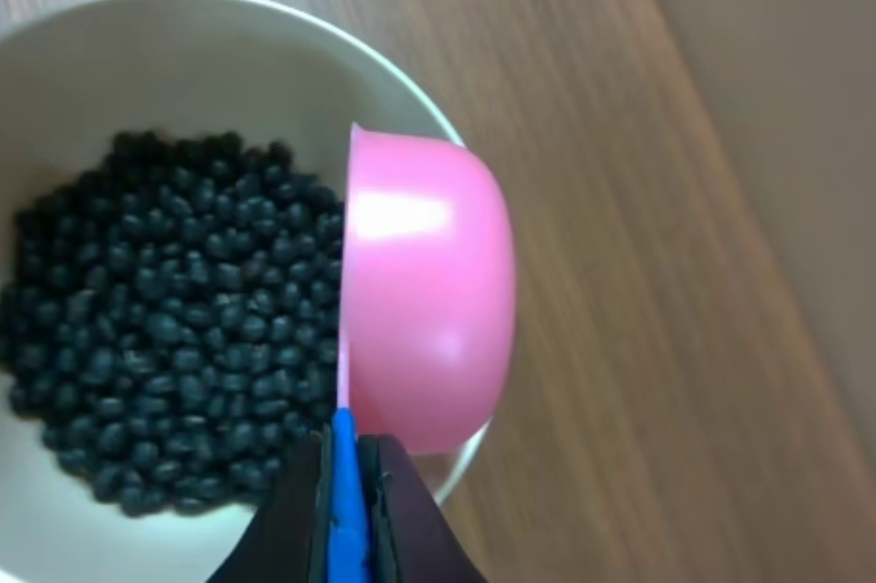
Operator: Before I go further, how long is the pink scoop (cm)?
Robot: 6.8
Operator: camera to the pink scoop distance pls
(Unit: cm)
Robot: 12.2
